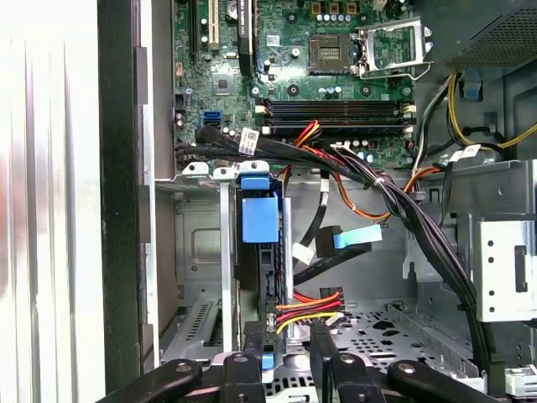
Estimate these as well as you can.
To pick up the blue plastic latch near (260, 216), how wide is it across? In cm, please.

About 2.1 centimeters, judging by the image.

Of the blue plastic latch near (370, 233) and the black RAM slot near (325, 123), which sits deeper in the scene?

Farther: the black RAM slot

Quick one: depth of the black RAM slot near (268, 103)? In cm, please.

The camera is 32.3 centimeters from the black RAM slot near (268, 103).

